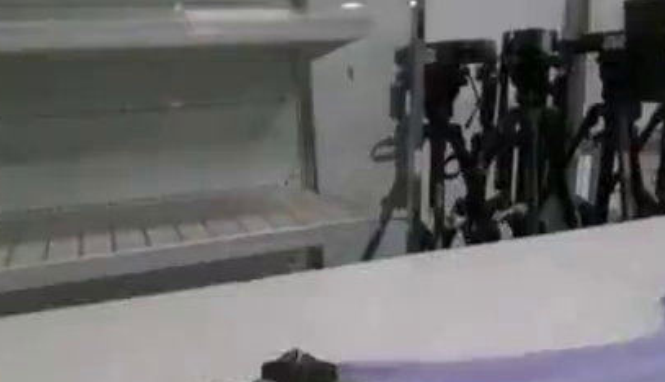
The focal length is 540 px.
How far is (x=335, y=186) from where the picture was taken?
4.553ft

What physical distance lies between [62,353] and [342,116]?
1.06 metres

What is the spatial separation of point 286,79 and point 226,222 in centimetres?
43.4

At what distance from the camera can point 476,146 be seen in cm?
115.8

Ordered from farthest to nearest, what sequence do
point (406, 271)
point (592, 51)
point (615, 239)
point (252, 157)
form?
point (592, 51) > point (252, 157) > point (615, 239) > point (406, 271)

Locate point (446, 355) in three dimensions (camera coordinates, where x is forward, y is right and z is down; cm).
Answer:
(40.0, 8.3, 12.1)

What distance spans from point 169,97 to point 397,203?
0.62 meters

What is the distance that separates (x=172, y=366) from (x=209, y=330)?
0.06 meters

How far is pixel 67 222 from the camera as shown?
1055 millimetres

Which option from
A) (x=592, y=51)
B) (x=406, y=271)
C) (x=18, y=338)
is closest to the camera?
(x=18, y=338)

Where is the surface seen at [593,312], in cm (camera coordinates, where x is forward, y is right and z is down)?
(47.7, 21.9, 10.4)

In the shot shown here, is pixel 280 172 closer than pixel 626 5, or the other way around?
pixel 280 172

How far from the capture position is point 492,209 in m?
1.31

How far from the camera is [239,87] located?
1268mm

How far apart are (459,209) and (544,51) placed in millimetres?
435

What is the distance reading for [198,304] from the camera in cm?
49.0

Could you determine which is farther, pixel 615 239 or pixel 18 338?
pixel 615 239

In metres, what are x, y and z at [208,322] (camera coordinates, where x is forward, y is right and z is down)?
(0.451, -0.108, 0.114)

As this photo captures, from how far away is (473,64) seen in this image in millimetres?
1137

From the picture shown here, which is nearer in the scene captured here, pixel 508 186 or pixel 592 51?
pixel 508 186

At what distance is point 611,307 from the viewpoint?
0.49 m

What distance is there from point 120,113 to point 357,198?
0.62m

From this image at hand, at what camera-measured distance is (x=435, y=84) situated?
1225 mm
